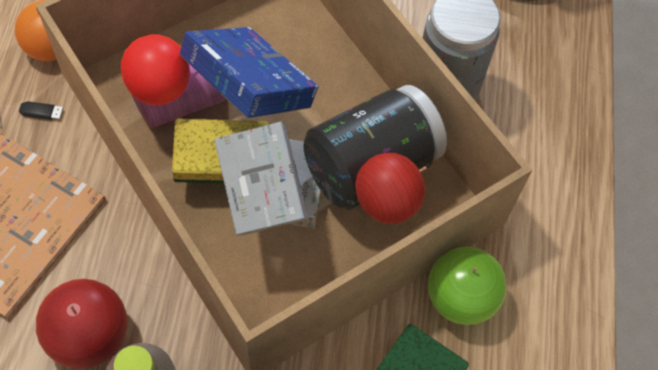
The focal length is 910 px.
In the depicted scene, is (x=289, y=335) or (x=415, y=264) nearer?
(x=289, y=335)

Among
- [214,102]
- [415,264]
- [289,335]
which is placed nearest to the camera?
[289,335]

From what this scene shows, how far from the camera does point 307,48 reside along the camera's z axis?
1.013 m

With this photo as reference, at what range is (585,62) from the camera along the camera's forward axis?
1023mm

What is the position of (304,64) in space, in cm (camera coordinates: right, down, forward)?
(-2.7, -13.4, 100.3)

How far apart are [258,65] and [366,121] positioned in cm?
11.2

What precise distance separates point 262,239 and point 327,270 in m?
0.073

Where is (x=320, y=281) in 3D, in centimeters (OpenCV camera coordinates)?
(-0.8, 9.4, 88.7)

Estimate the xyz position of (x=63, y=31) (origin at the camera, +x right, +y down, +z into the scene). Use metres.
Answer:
(-0.270, -0.156, 0.924)

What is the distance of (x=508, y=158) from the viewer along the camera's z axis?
834 mm

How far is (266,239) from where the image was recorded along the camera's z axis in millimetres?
905

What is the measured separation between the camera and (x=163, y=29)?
1.014m

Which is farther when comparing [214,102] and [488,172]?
[214,102]

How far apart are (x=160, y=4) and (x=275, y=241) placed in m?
0.290

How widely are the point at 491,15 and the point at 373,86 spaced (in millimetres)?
168

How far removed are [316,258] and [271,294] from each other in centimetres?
5.8

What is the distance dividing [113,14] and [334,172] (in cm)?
30.3

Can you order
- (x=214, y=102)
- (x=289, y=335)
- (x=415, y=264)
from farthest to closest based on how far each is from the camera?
(x=214, y=102)
(x=415, y=264)
(x=289, y=335)

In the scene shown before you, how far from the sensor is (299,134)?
96.2 centimetres

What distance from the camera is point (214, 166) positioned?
34.63 inches

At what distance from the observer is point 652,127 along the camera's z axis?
1800 mm

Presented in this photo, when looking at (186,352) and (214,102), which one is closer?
(186,352)

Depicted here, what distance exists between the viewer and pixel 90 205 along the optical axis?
2.970 ft
